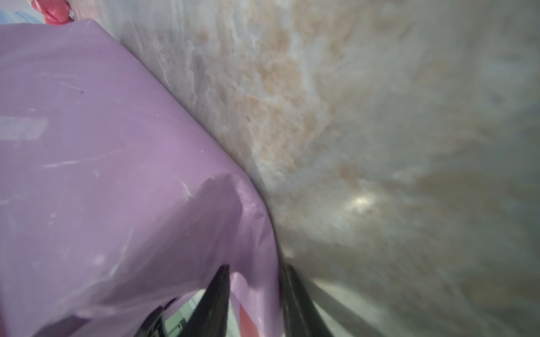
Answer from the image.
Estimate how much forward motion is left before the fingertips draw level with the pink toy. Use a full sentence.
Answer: The approach depth from the fingertips to the pink toy is about 27.6cm.
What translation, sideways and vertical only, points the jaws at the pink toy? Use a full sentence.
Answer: In the wrist camera view, aligning the jaws with the pink toy takes a move of 28.5cm to the left and 15.3cm up.
